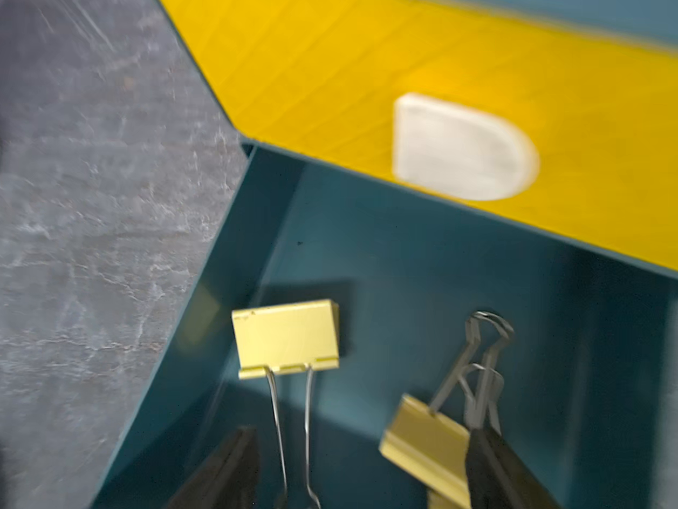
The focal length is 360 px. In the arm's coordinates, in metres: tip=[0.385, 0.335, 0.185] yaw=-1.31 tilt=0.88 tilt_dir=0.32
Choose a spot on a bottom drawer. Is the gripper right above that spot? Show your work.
Bottom drawer: pixel (322, 232)
Going straight down, the gripper lands at: (374, 436)
Gap right in the picture ≈ -0.030 m
Gap up in the picture ≈ 0.101 m
Picture right, in the arm's axes = (cos(yaw), sin(yaw)) = (cos(-1.31), sin(-1.31)) = (0.258, -0.966)
Picture up, in the arm's axes = (-sin(yaw), cos(yaw)) = (0.966, 0.258)
Move = gap right × picture right + gap up × picture up = -0.030 × (0.258, -0.966) + 0.101 × (0.966, 0.258) = (0.090, 0.055) m
Goal = tip + move = (0.385, 0.335) + (0.090, 0.055) = (0.475, 0.390) m
Distance to move = √(0.090² + 0.055²) = 0.105 m
Lined up (within 0.02 m)? 0.105 ≥ 0.02, so no
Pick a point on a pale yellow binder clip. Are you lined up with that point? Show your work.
Pale yellow binder clip: pixel (287, 338)
Going straight down, the gripper lands at: (374, 436)
Gap right in the picture ≈ -0.043 m
Gap up in the picture ≈ 0.041 m
Picture right, in the arm's axes = (cos(yaw), sin(yaw)) = (cos(-1.31), sin(-1.31)) = (0.258, -0.966)
Picture up, in the arm's axes = (-sin(yaw), cos(yaw)) = (0.966, 0.258)
Move = gap right × picture right + gap up × picture up = -0.043 × (0.258, -0.966) + 0.041 × (0.966, 0.258) = (0.029, 0.052) m
Goal = tip + move = (0.385, 0.335) + (0.029, 0.052) = (0.414, 0.387) m
Distance to move = √(0.029² + 0.052²) = 0.060 m
Lined up (within 0.02 m)? 0.060 ≥ 0.02, so no
